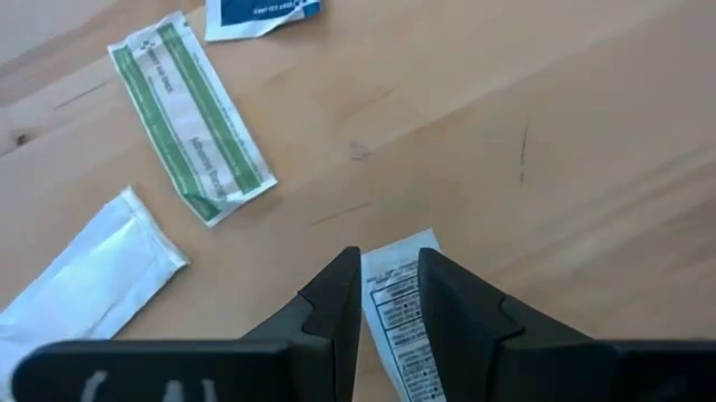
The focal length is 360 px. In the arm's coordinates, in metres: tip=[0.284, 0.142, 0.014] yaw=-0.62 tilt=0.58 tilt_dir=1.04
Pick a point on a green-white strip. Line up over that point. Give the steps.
Green-white strip: at (192, 125)
Where the gripper would land: (393, 270)
Gap right in the image ≈ -0.073 m
Gap up in the image ≈ 0.055 m
Image right, in the arm's axes = (cos(yaw), sin(yaw)) = (cos(-0.62), sin(-0.62)) = (0.814, -0.581)
Image up, in the arm's axes = (-sin(yaw), cos(yaw)) = (0.581, 0.814)
Move = gap right * image right + gap up * image up = -0.073 * (0.814, -0.581) + 0.055 * (0.581, 0.814) = (-0.027, 0.087) m
Target = tip + move = (0.284, 0.142) + (-0.027, 0.087) = (0.257, 0.229) m
Distance to move = sqrt((-0.027)^2 + 0.087^2) = 0.091 m
Lined up to begin with (within 0.02 m)? 0.091 >= 0.02, so no
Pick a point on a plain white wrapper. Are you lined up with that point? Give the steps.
Plain white wrapper: at (93, 277)
Where the gripper would land: (393, 270)
Gap right in the image ≈ -0.109 m
Gap up in the image ≈ -0.002 m
Image right, in the arm's axes = (cos(yaw), sin(yaw)) = (cos(-0.62), sin(-0.62)) = (0.814, -0.581)
Image up, in the arm's axes = (-sin(yaw), cos(yaw)) = (0.581, 0.814)
Move = gap right * image right + gap up * image up = -0.109 * (0.814, -0.581) + (-0.002) * (0.581, 0.814) = (-0.090, 0.062) m
Target = tip + move = (0.284, 0.142) + (-0.090, 0.062) = (0.194, 0.204) m
Distance to move = sqrt((-0.090)^2 + 0.062^2) = 0.109 m
Lined up (within 0.02 m)? 0.109 >= 0.02, so no
